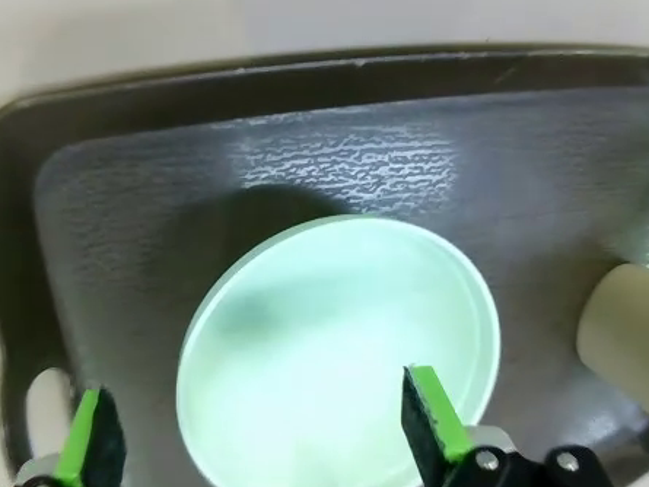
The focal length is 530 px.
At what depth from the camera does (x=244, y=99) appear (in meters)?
0.182

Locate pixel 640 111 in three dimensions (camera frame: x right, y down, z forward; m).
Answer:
(0.177, -0.071, 0.253)

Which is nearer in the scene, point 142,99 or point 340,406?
point 142,99

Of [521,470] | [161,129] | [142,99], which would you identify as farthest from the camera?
[161,129]

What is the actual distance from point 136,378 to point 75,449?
4.11 inches

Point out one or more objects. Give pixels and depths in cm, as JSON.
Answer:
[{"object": "mint green bowl", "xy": [337, 363], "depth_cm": 21.9}]

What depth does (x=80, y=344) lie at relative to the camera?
0.645ft

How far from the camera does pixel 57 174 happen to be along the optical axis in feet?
0.585

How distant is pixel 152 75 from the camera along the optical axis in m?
0.158

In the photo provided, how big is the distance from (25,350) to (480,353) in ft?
0.564

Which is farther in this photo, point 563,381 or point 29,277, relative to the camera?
point 563,381

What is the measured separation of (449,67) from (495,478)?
150mm

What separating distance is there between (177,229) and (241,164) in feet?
0.116

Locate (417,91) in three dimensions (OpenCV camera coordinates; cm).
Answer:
(3.8, -6.1, 20.5)

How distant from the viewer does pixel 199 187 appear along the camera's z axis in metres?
0.195

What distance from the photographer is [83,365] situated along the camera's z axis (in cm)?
19.9

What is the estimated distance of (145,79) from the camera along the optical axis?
15.7 centimetres

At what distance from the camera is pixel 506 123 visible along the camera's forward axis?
22.7 centimetres
